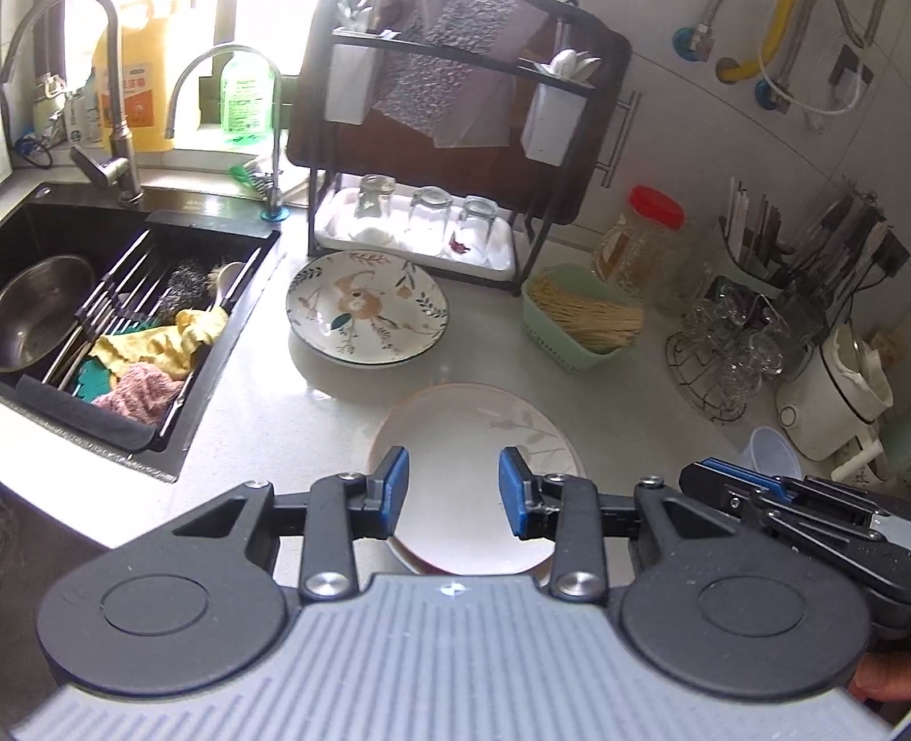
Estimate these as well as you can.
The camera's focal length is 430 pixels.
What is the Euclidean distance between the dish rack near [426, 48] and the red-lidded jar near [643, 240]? 14.9 inches
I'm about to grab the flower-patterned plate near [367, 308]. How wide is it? 7.4 inches
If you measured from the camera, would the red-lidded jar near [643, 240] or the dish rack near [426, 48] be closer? The dish rack
